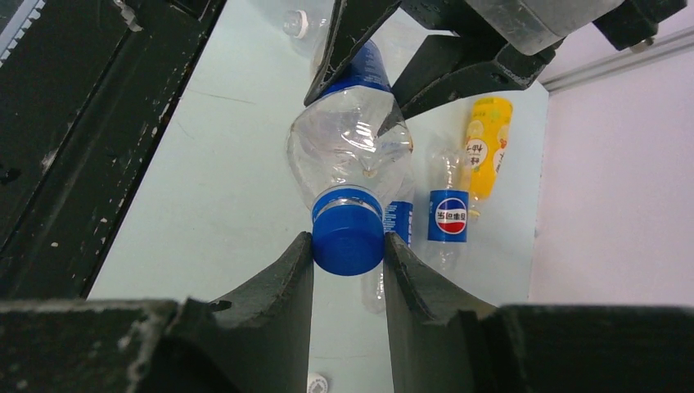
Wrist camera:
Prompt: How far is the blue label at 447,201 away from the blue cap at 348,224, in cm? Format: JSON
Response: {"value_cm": 41.3}

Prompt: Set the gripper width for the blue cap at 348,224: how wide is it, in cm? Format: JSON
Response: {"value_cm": 2.7}

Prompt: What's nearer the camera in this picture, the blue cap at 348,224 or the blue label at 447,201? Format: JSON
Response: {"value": "blue cap"}

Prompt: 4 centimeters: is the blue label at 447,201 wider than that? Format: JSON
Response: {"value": true}

